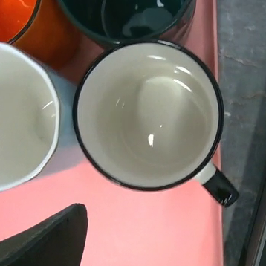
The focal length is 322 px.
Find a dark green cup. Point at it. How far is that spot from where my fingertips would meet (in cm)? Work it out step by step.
Where the fingertips would meet: pixel (176, 211), depth ≈ 14.9 cm
Dark green cup: pixel (128, 10), depth ≈ 27.1 cm
Forward = object depth - fingertip depth = 27.1 - 14.9 = 12.2 cm
Right of the fingertips ≈ -4.2 cm
Down from the fingertips ≈ -15.4 cm
Distance = √(forward² + right² + down²) = √(12.2² + (-4.2)² + (-15.4)²) = 20.1 cm
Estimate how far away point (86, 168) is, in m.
0.288
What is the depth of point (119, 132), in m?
0.211
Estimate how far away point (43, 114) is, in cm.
27.1
